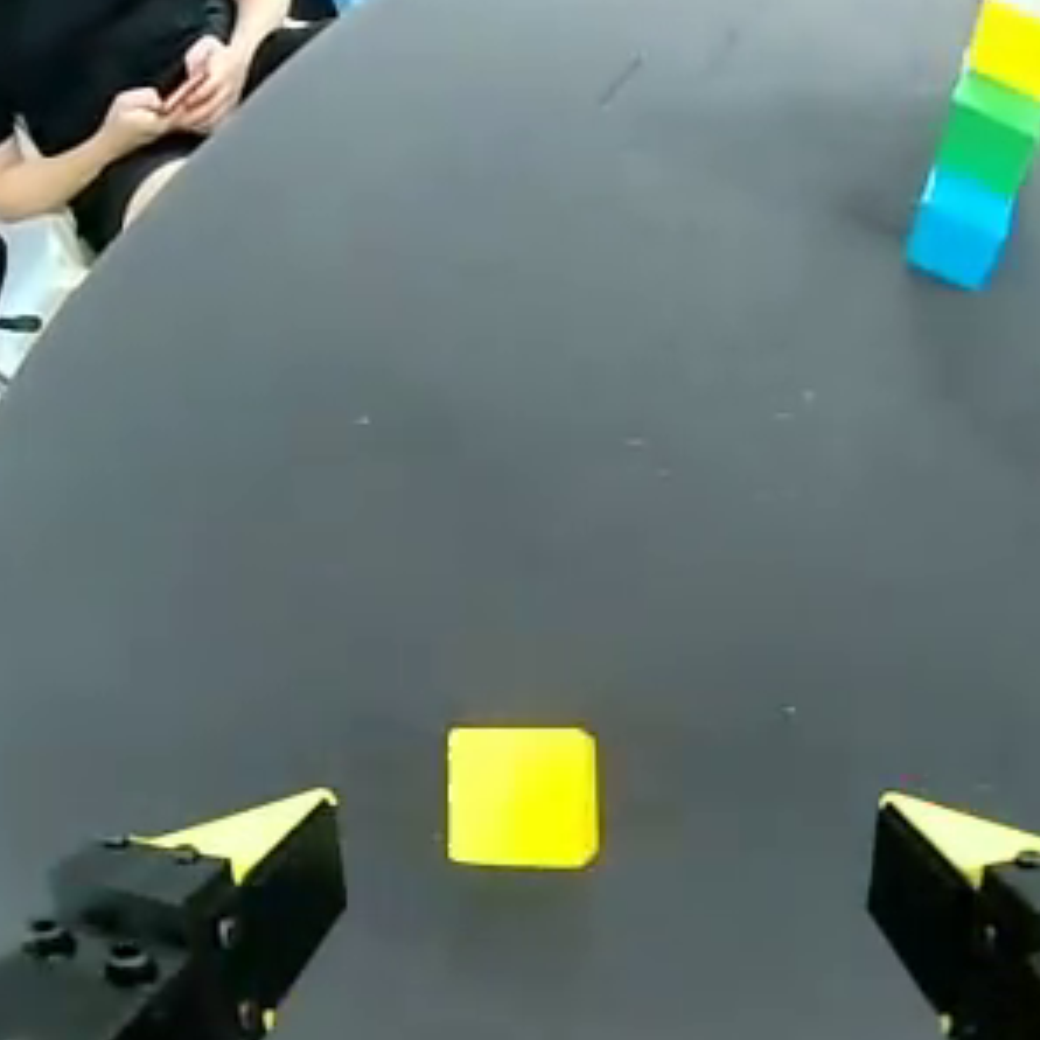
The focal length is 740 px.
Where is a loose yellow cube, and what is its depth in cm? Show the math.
Pixel: (527, 796)
Edges: (446, 798), (597, 798)
Size in pixels = 597 - 446 = 151 px
Real size ~ 3.3 cm
Depth = focal length * real size / size in pixels = 740 * 3.3 / 151 = 16.2 cm
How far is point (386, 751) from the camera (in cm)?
18.8
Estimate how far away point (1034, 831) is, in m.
0.17
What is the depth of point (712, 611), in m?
0.20
